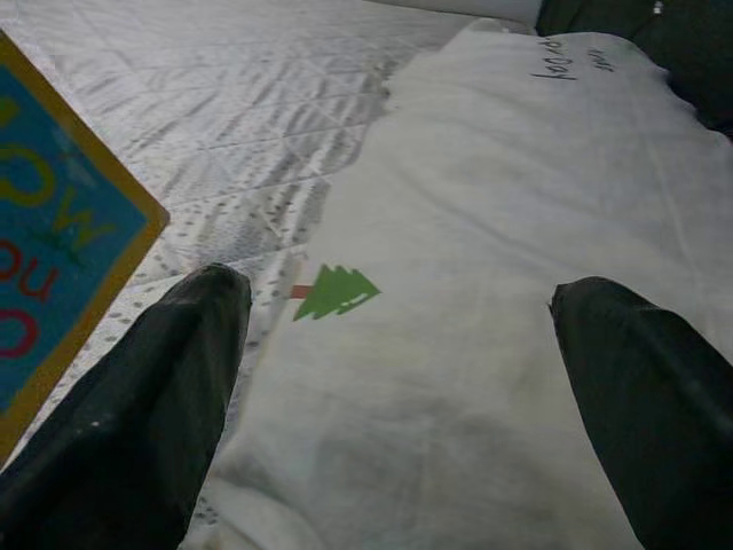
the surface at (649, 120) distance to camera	12 inches
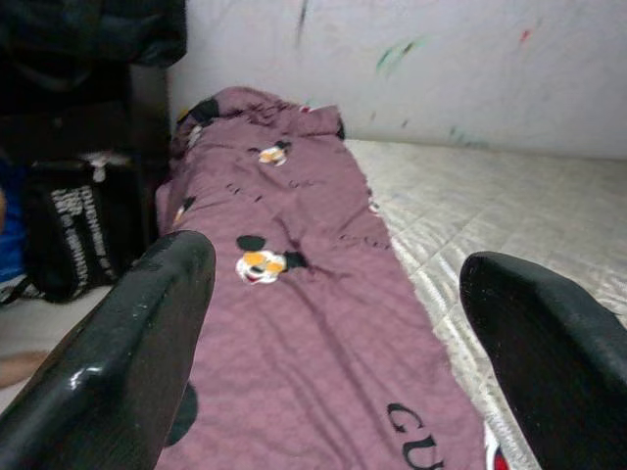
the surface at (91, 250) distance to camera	42 inches
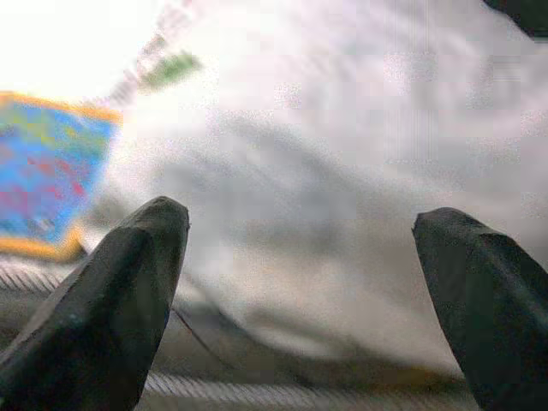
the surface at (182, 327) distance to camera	9 inches
